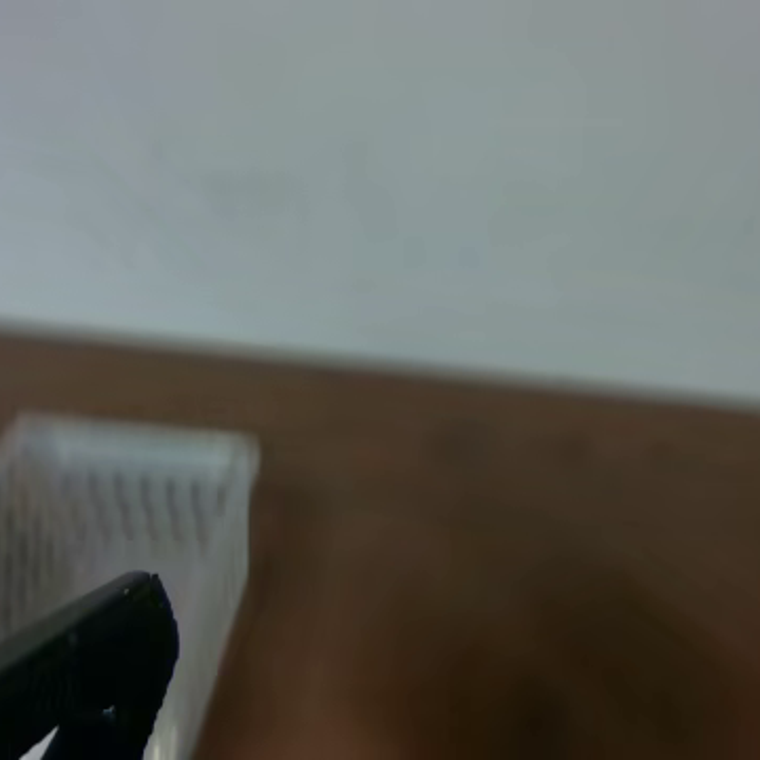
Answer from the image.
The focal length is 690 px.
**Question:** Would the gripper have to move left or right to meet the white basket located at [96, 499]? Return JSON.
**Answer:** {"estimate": "left"}

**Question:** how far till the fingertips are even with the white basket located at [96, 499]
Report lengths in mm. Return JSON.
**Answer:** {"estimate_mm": 235}

